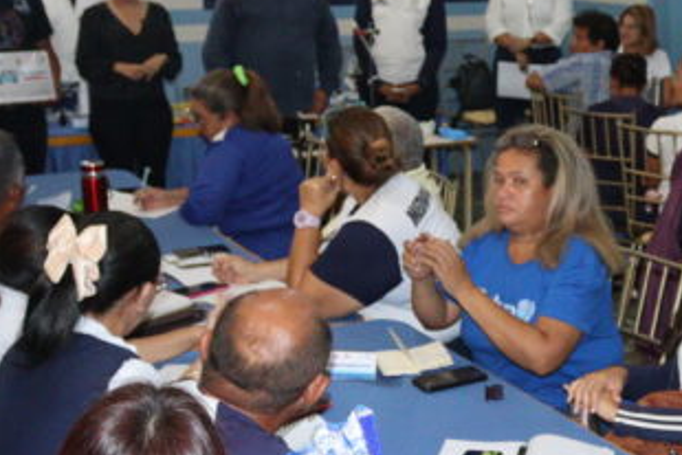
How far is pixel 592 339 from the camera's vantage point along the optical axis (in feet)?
11.4

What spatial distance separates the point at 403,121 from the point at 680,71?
243 cm

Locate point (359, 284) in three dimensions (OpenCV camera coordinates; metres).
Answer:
(0.05, 0.16, 3.67)

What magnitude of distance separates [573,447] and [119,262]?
3.27ft

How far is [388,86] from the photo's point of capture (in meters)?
7.74

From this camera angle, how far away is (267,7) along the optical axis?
22.8ft

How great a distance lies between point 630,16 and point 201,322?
4366 mm

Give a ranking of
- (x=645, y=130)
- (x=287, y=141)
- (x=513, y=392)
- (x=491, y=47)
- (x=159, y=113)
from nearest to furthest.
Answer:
(x=513, y=392) < (x=287, y=141) < (x=645, y=130) < (x=159, y=113) < (x=491, y=47)

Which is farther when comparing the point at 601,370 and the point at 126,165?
the point at 126,165

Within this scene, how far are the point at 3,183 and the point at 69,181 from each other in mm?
1711

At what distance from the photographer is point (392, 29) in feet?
26.0

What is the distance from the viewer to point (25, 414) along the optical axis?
246cm

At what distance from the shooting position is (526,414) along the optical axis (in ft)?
9.77

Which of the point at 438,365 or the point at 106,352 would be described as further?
the point at 438,365

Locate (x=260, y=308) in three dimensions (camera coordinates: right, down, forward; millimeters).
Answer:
(-134, 139, 2290)

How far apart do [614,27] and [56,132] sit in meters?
3.04

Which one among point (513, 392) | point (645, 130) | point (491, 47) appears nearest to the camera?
point (513, 392)

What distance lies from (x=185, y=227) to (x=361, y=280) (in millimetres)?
1291

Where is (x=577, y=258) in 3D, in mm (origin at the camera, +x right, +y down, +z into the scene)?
(608, 78, 3388)

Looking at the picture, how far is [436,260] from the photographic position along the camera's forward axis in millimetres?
3340

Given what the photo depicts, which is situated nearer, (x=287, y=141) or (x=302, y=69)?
(x=287, y=141)

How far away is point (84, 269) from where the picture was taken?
103 inches

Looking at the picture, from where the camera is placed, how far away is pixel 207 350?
2307mm
